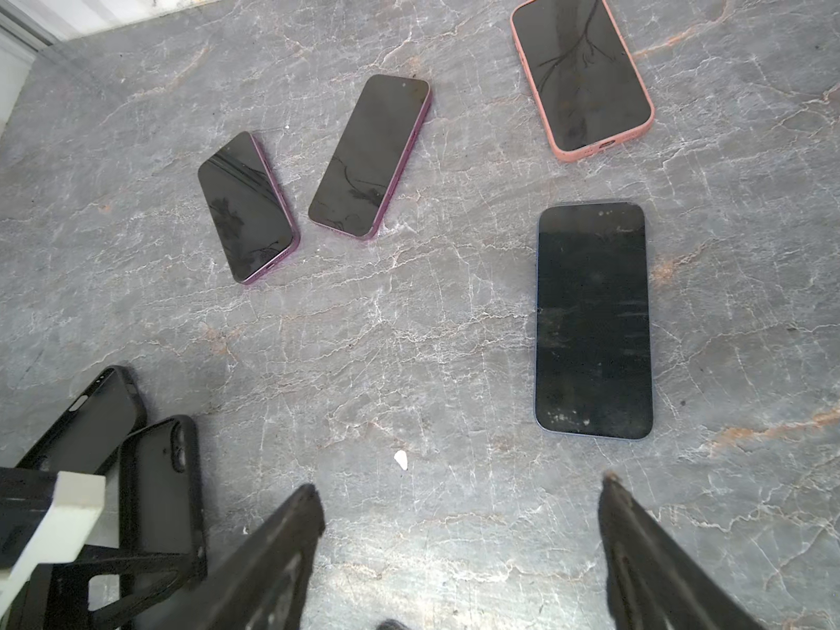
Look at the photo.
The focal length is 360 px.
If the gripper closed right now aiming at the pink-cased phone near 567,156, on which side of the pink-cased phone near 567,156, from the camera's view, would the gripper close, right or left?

left

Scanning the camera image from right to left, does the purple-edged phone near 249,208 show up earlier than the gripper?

no

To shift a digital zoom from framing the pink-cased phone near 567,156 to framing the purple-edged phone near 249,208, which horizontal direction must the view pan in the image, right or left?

left

